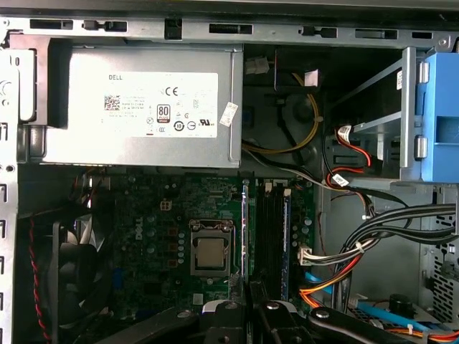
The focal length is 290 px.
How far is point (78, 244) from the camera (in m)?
0.23
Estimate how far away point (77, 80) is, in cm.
18.5
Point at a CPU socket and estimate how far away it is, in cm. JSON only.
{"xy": [211, 234], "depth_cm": 32.4}
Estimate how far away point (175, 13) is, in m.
0.17
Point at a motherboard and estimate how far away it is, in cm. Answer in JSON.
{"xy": [188, 247], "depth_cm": 32.6}
